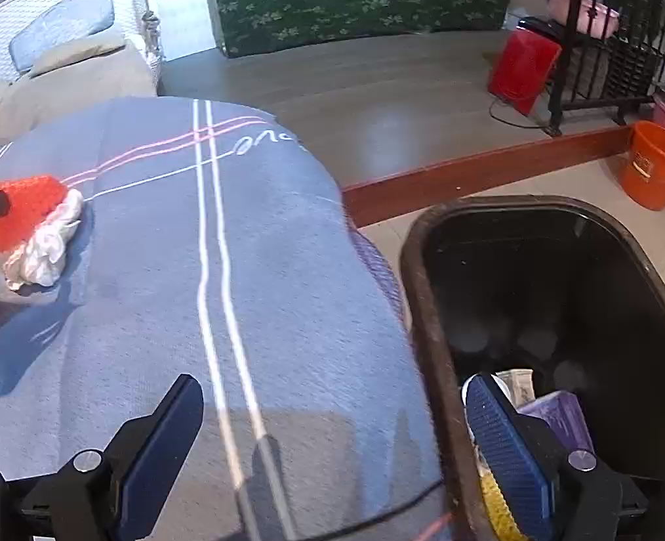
Measured from the camera, the farther of point column 383, row 201 and point column 166, row 36 is point column 166, row 36.
Taking depth into account, point column 235, row 419 and point column 368, row 14 are 2289 millimetres apart.
Of point column 220, row 158 and point column 20, row 67, the camera is closer to point column 220, row 158.
The camera sees point column 368, row 14 at a depth of 1895 millimetres.
The depth of point column 235, row 419 is 153 millimetres.
The distance between the lens and point column 479, row 390 is 103 millimetres.
